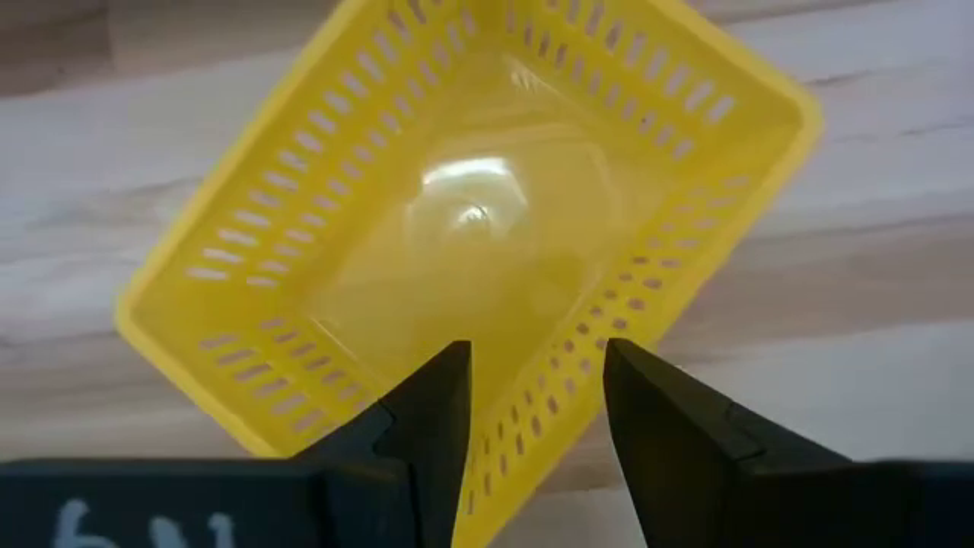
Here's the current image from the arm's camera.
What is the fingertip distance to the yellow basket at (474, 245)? 81 millimeters, roughly.
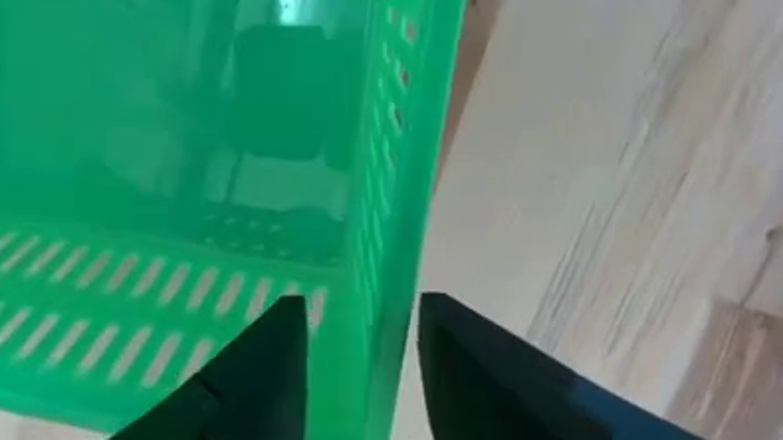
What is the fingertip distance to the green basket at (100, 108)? 120 millimeters, roughly.
